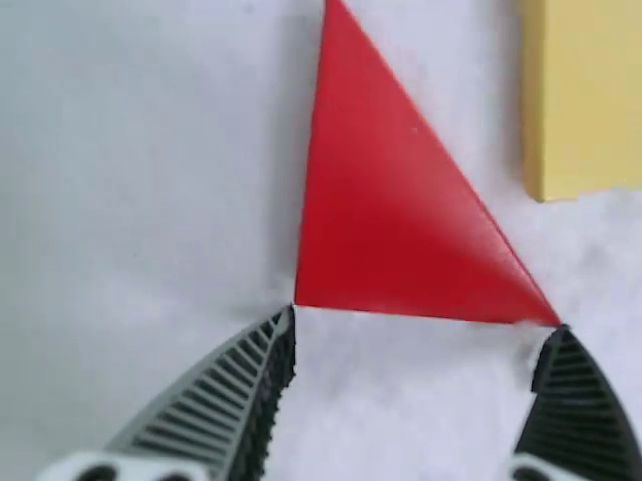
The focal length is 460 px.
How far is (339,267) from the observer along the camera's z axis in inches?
4.32

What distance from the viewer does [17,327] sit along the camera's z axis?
12.0cm

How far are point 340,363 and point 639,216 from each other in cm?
7.9

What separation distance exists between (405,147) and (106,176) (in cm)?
6.6

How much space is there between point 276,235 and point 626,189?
75 millimetres

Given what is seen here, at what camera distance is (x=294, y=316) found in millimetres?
115

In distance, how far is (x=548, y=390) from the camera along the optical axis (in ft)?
0.330

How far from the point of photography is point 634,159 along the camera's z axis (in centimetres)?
9.2

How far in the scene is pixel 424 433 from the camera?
136 mm

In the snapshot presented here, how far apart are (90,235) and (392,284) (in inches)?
2.86

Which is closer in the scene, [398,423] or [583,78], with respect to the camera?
[583,78]

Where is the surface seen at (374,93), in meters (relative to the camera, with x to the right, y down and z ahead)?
(0.013, -0.029, 0.093)

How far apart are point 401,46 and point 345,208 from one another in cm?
3.5

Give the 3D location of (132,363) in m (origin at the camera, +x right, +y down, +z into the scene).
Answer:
(-0.049, 0.035, 0.126)

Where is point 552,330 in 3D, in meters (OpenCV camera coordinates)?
(0.062, 0.024, 0.117)

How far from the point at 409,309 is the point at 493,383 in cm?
3.7

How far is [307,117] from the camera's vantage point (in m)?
0.097

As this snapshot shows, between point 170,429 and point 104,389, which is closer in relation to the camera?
point 170,429

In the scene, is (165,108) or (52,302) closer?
(165,108)

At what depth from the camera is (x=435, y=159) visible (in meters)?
0.098

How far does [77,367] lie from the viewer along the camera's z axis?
12.7 centimetres
